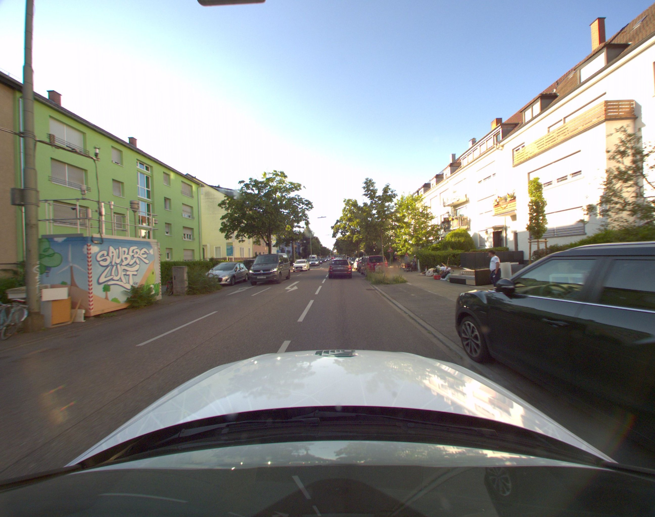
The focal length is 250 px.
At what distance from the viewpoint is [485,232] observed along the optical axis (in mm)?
23767

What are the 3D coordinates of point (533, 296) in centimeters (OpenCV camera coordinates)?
(208, 40, 253)

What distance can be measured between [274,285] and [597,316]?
45.5 ft

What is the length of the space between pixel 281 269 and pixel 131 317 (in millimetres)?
9377

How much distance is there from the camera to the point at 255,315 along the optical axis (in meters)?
6.58

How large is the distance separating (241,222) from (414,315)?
83.4 ft

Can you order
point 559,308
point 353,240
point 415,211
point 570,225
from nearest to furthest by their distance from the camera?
point 559,308
point 570,225
point 415,211
point 353,240

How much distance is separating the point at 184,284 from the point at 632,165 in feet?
52.3

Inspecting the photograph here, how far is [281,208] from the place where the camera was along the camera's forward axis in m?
28.4

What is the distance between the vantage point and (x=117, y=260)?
26.3ft

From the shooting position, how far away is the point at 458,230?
984 inches

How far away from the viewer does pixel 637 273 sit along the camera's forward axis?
6.04 feet

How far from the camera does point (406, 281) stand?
13.7 meters

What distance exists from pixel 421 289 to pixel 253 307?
695 cm

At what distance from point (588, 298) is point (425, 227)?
28573mm

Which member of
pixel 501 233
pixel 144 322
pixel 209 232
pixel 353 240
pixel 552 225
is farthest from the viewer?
pixel 209 232

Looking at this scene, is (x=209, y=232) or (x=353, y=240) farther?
(x=209, y=232)

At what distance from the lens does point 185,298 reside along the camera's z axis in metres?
10.9

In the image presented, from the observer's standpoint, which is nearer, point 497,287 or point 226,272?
point 497,287

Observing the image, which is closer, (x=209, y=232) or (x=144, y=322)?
(x=144, y=322)

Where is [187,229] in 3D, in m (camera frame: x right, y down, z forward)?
(-18.18, -3.41, 30.81)

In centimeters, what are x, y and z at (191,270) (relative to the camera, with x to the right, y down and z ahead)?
(-690, 67, 1207)

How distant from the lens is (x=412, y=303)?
7878mm
